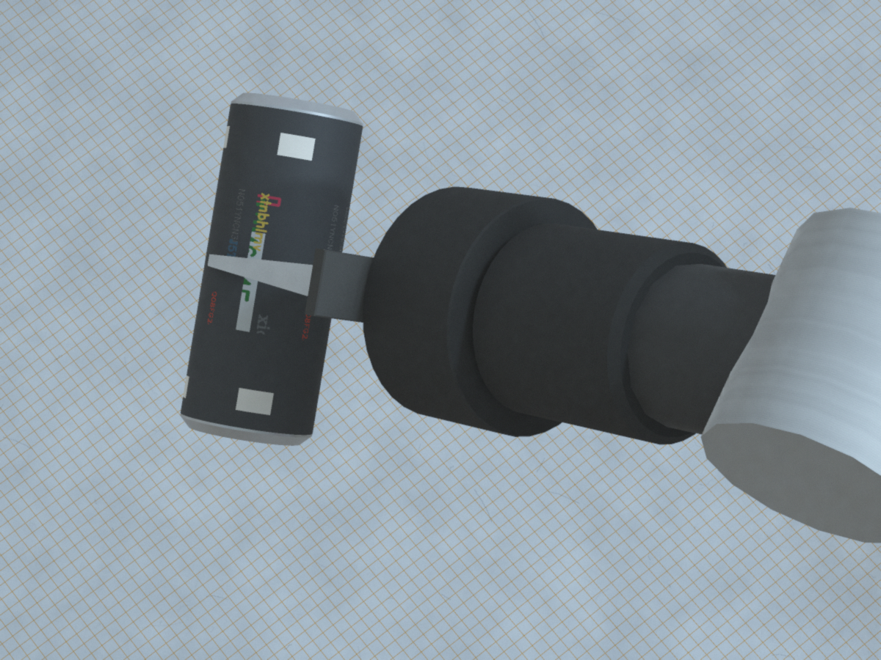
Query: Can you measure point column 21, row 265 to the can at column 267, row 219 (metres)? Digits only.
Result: 1.096
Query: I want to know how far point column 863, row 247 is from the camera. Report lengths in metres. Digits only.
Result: 0.669
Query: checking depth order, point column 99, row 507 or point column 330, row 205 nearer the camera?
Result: point column 330, row 205
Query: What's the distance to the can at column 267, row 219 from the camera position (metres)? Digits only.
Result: 0.867
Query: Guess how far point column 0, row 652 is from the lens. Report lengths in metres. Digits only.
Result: 1.793
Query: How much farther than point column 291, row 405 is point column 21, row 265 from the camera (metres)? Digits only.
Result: 1.048
